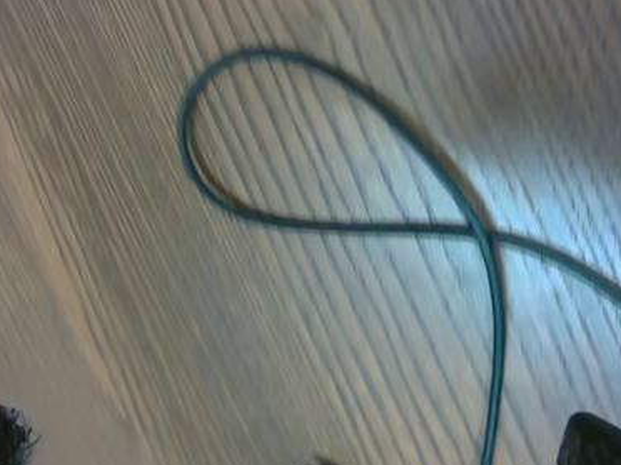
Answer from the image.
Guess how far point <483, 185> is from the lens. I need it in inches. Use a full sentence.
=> The z-distance from the camera to point <483, 185> is 7.3 in.
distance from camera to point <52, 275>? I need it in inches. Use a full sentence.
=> In camera coordinates, point <52, 275> has a depth of 12.5 in.
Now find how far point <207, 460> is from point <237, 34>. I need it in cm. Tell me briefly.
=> Straight-line distance, point <237, 34> to point <207, 460>: 22.8 cm.
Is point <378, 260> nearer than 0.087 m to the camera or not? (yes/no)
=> No
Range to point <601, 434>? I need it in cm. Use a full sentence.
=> The estimated depth of point <601, 434> from the camera is 8.4 cm.
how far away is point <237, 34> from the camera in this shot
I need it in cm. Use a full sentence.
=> The distance between the lens and point <237, 34> is 21.1 cm.
